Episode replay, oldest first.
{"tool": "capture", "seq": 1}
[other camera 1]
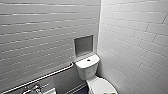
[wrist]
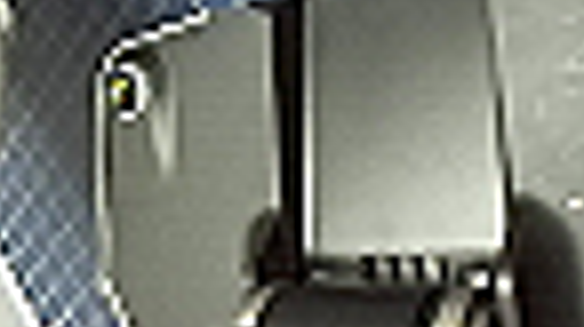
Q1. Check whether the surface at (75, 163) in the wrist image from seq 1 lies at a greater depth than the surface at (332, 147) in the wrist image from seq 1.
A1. yes

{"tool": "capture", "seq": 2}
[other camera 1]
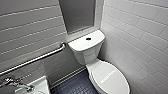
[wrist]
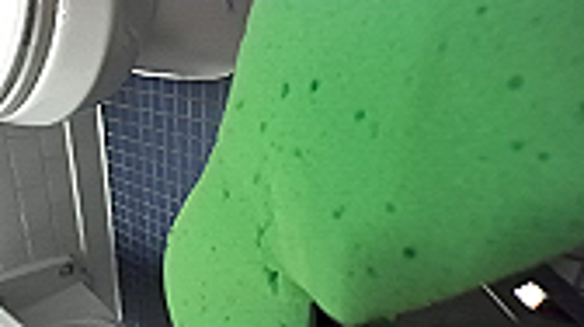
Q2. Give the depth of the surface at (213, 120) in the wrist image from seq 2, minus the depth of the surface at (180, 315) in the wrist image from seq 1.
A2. 101 mm

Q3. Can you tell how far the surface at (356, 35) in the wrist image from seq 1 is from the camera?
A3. 581 mm

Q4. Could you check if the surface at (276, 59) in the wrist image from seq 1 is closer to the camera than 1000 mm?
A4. yes

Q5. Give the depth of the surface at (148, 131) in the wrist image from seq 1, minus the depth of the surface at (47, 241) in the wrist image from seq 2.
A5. -281 mm

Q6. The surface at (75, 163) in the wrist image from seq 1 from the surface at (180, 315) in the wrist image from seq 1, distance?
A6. 575 mm

